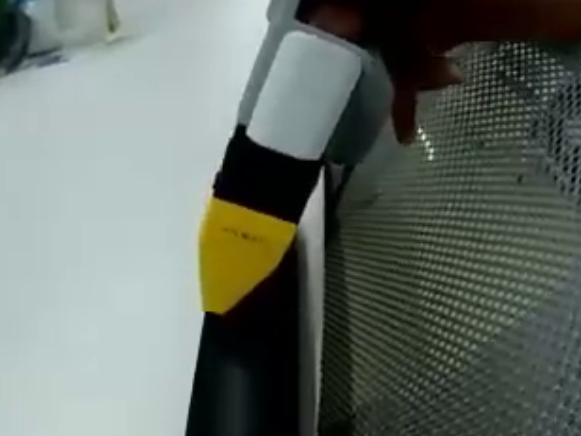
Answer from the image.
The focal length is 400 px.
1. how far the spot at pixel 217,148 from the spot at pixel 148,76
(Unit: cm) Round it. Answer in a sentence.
It's about 19 cm.
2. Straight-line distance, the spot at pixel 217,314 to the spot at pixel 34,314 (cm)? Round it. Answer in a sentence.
I'd say 9 cm.
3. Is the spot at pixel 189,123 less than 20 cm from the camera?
no
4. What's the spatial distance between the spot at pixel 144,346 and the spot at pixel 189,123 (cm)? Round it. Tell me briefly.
About 20 cm, straight-line.
